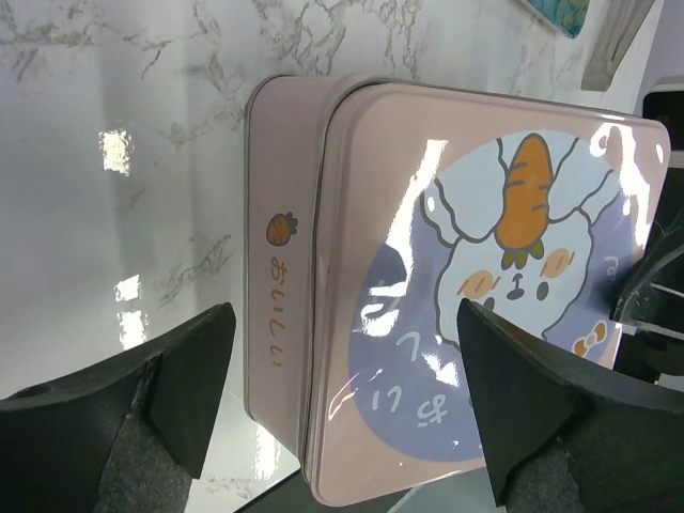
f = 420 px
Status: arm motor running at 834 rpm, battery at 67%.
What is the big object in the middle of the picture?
It is a pale pink tin with a cartoon animal on its lid.

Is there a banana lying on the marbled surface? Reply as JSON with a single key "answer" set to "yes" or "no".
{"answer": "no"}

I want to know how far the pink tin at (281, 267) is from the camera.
Around 16.5 centimetres

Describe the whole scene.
A pale pink rectangular tin with rounded corners, decorated with a white cartoon animal, a carrot and Japanese writing, rests on a shiny white marbled surface. Two dark gripper fingers reach in from the bottom of the view, and bright light reflects off the tin and the surface. Parts of other objects, including something black, show along the right side.

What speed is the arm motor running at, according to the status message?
834 rpm

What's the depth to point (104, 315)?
Around 15.5 centimetres

